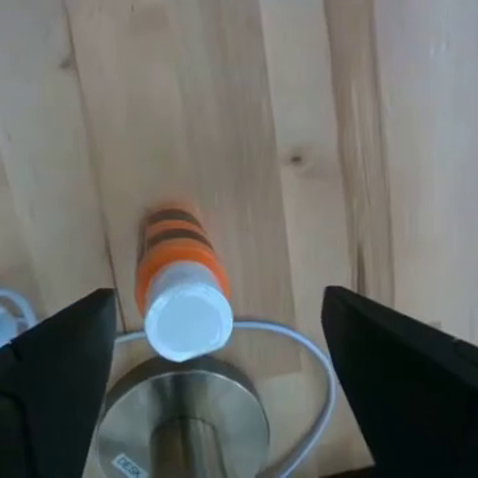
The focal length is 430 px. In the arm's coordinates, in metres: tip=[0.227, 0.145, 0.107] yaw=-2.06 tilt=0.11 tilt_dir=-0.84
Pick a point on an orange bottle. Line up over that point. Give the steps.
Orange bottle: pixel (181, 278)
Spot straight below the gripper: (215, 258)
Error right in the image ≈ -0.012 m
Error up in the image ≈ -0.001 m
Image right, in the arm's axes = (cos(yaw), sin(yaw)) = (cos(-2.06), sin(-2.06)) = (-0.470, -0.883)
Image up, in the arm's axes = (-sin(yaw), cos(yaw)) = (0.883, -0.470)
Move = error right × image right + error up × image up = -0.012 × (-0.470, -0.883) + (-0.001) × (0.883, -0.470) = (0.005, 0.011) m
Target = tip + move = (0.227, 0.145) + (0.005, 0.011) = (0.232, 0.156) m
Length of the move = √(0.005² + 0.011²) = 0.012 m
Already lined up (within 0.02 m)? 0.012 < 0.02, so yes
